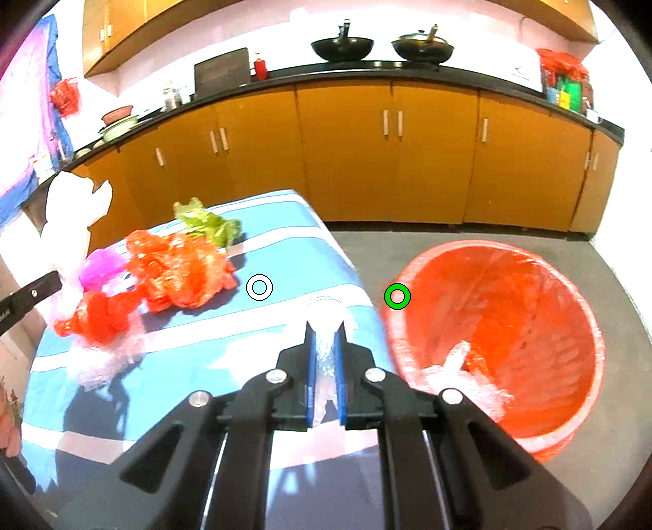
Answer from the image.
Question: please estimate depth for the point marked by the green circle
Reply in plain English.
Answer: 24.3cm from the camera.

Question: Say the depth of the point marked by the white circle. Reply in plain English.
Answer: Depth: 27.1cm.

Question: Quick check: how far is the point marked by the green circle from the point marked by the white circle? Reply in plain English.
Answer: Just about 14.8cm.

